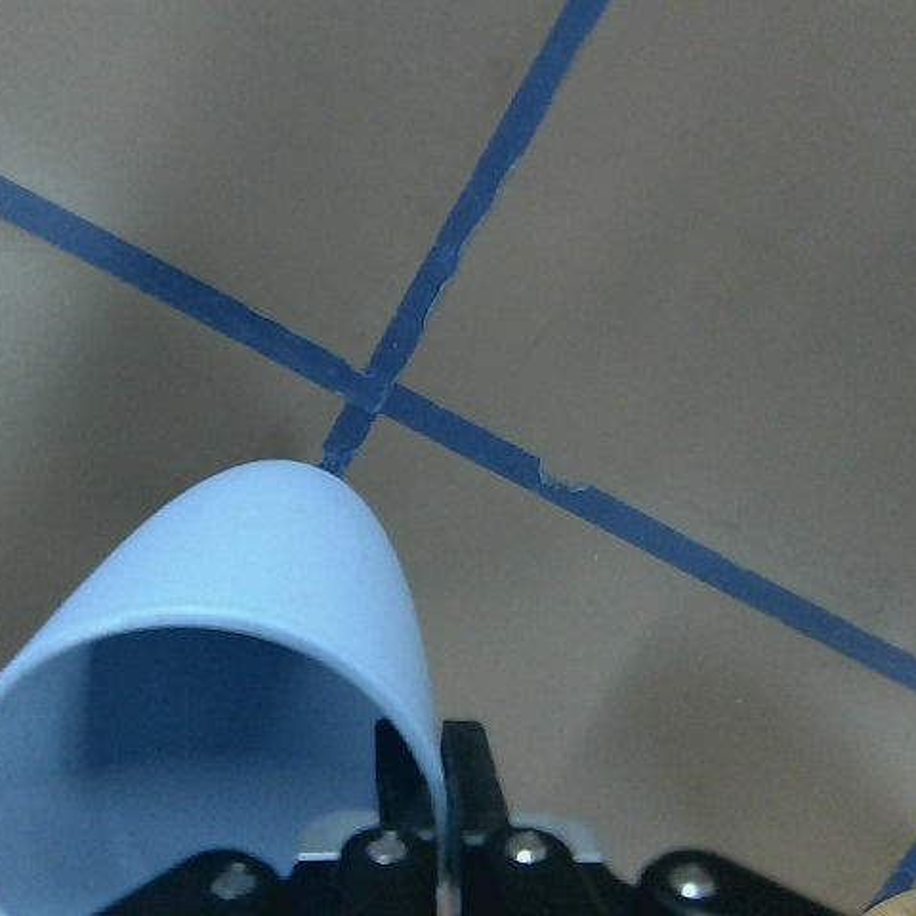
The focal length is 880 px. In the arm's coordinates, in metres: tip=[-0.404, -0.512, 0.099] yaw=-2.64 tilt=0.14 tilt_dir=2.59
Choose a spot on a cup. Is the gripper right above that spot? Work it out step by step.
Cup: pixel (189, 710)
Where the gripper would land: (374, 573)
Offset right in the image: about -0.048 m
Offset up in the image: about -0.006 m
Image right, in the arm's axes = (cos(yaw), sin(yaw)) = (cos(-2.64), sin(-2.64)) = (-0.877, -0.481)
Image up, in the arm's axes = (-sin(yaw), cos(yaw)) = (0.481, -0.877)
Move = offset right * image right + offset up * image up = -0.048 * (-0.877, -0.481) + (-0.006) * (0.481, -0.877) = (0.039, 0.028) m
Goal = tip + move = (-0.404, -0.512) + (0.039, 0.028) = (-0.365, -0.484) m
Length of the move = sqrt(0.039^2 + 0.028^2) = 0.048 m
Lined up (within 0.02 m)? 0.048 >= 0.02, so no
